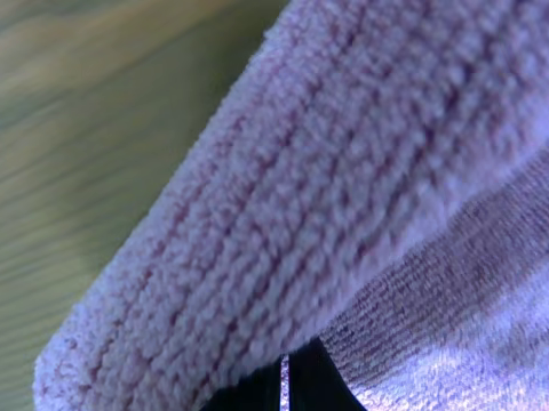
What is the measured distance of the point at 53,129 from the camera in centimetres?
9.5

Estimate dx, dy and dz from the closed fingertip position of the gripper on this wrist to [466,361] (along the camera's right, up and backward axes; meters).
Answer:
(0.050, -0.007, -0.001)

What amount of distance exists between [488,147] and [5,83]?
115mm

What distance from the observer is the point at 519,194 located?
0.08 m

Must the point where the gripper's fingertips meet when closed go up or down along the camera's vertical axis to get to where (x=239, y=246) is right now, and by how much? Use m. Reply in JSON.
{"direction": "up", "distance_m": 0.025}

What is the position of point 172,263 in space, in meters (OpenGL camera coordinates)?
(-0.023, -0.013, -0.082)

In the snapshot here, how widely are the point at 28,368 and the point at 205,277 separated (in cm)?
7.7

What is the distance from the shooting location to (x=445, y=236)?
0.278 ft

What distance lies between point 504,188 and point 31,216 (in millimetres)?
119

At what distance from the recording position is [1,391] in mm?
119

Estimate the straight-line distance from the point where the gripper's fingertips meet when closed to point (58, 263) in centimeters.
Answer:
6.4

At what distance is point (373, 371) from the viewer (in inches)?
3.79

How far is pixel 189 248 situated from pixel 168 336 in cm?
2.1

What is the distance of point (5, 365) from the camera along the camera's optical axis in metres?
0.12

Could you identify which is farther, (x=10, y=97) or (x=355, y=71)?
(x=10, y=97)

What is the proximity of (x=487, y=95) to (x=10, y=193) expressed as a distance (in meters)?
0.12

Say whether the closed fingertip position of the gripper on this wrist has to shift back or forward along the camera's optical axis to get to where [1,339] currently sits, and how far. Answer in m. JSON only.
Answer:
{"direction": "forward", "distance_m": 0.018}

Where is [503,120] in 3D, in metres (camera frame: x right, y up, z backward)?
(0.045, 0.017, -0.072)

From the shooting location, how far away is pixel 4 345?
0.11m

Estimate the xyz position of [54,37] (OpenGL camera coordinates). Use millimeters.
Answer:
(-53, 40, -89)

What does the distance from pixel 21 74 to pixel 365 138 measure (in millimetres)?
86

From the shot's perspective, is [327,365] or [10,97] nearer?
[327,365]

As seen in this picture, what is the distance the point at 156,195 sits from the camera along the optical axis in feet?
0.31

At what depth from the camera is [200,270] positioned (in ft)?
0.27

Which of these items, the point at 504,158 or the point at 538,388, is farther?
the point at 538,388
